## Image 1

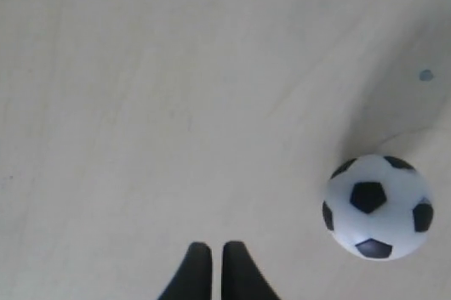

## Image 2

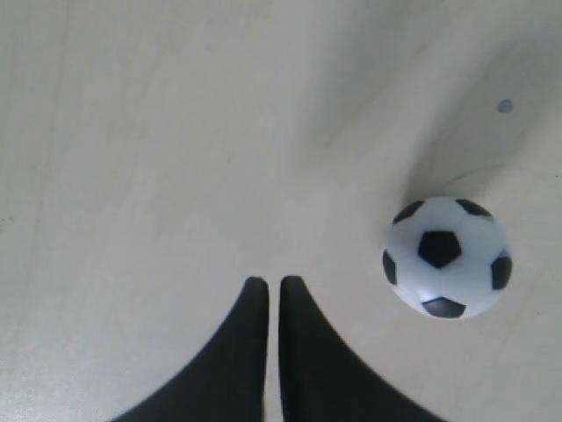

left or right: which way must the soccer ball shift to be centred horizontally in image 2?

left

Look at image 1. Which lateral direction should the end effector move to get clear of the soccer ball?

left

